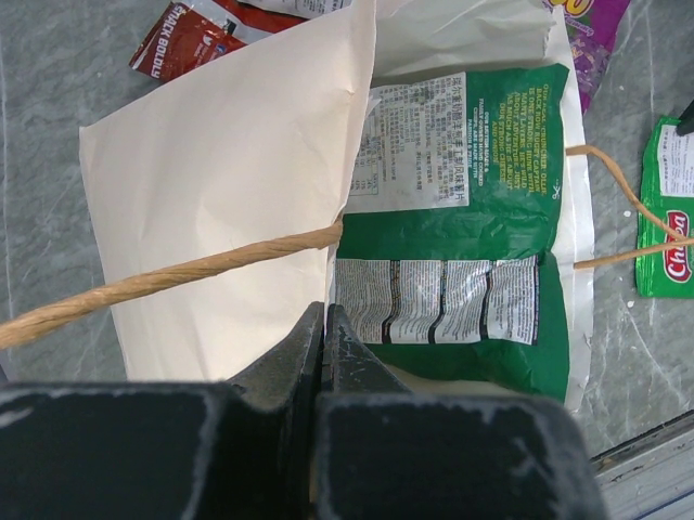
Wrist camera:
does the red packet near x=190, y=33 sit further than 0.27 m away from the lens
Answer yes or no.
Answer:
yes
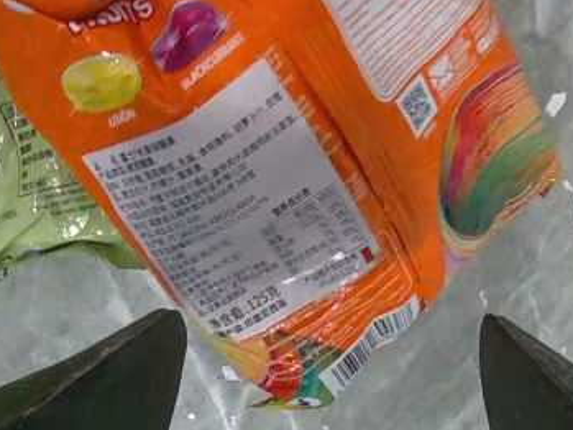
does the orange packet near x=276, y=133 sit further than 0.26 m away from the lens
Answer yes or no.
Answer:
no
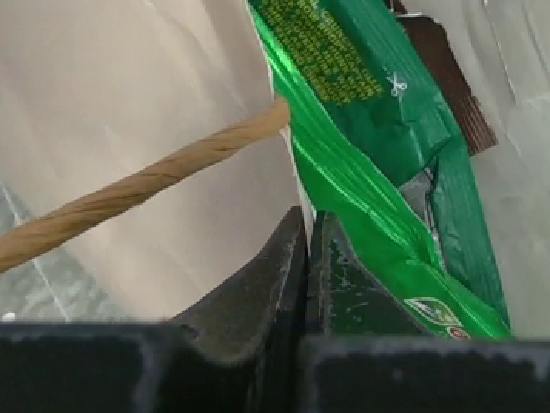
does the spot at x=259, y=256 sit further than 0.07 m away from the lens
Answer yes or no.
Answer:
yes
